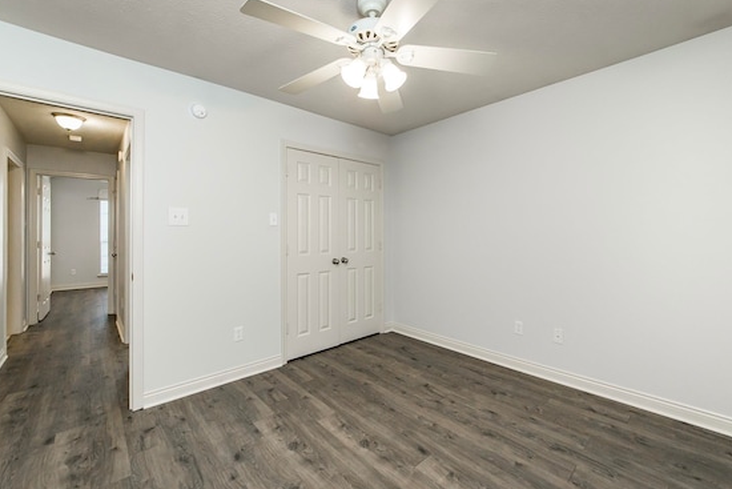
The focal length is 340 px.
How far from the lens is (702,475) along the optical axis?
5.36 feet

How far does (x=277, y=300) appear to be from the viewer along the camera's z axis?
121 inches

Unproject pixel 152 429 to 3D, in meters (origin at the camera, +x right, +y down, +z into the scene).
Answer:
(-1.32, 1.14, 2.12)

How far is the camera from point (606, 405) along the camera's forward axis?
2301 mm

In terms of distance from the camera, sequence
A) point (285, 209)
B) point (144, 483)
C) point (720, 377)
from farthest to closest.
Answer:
point (285, 209), point (720, 377), point (144, 483)

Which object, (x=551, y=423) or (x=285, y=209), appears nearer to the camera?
(x=551, y=423)

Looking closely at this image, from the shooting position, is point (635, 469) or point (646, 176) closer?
point (635, 469)

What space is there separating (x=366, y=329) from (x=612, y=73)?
3.21m

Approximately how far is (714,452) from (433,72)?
2864mm

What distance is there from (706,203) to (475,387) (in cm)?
194

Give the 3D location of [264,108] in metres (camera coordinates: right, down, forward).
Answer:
(-0.89, -1.20, 2.98)

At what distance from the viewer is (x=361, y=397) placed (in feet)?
8.14

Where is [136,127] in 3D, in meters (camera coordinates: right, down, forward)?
(-1.58, -0.81, 2.35)

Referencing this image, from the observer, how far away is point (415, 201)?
150 inches

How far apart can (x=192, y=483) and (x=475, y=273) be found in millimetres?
2632

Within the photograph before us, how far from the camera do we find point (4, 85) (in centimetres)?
195

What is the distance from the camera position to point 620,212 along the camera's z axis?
7.68 ft

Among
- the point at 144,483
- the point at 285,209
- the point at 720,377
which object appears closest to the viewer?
the point at 144,483

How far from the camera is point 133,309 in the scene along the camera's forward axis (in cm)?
236

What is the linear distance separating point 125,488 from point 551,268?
119 inches

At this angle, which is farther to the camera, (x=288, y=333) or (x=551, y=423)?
(x=288, y=333)

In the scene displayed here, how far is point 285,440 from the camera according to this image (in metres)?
1.99

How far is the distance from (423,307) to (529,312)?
118 cm
